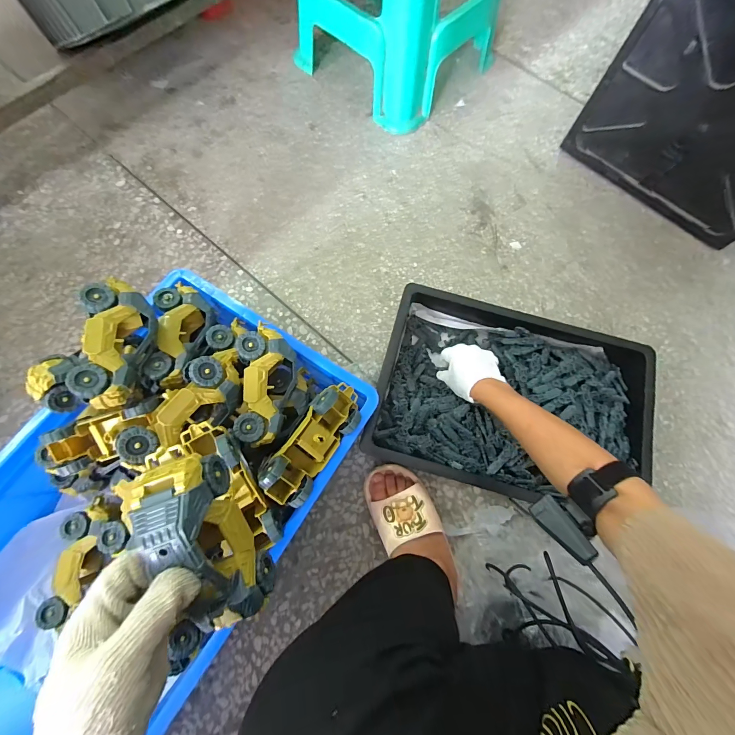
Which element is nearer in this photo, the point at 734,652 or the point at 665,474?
the point at 734,652

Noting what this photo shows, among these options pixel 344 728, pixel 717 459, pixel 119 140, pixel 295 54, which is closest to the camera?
pixel 344 728

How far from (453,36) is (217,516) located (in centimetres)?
94.6

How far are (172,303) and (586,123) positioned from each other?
88.2cm

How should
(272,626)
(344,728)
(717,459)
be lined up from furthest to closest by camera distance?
(717,459) > (272,626) > (344,728)

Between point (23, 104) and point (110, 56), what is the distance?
0.193 m

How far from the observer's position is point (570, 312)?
680 millimetres

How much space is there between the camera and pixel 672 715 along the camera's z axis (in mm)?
188

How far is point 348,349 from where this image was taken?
2.143 feet

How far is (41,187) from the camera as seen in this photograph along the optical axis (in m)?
0.731

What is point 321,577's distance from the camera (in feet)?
1.778

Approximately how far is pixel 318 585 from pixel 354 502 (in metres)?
0.135

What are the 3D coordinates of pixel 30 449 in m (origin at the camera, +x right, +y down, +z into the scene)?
(-0.477, 0.117, 0.481)

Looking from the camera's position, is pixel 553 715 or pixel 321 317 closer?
pixel 553 715

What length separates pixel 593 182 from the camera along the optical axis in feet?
2.492

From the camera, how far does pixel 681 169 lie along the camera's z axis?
25.27 inches

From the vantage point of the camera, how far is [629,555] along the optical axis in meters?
0.273

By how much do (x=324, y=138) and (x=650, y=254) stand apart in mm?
755

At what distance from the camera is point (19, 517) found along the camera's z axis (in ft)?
1.803

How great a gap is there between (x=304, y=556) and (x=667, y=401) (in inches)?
27.51

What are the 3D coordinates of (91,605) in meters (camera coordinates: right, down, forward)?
(-0.193, 0.166, 0.237)

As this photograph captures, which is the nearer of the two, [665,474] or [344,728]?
[344,728]

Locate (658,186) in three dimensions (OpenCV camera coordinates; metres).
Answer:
(0.586, -0.365, 0.683)
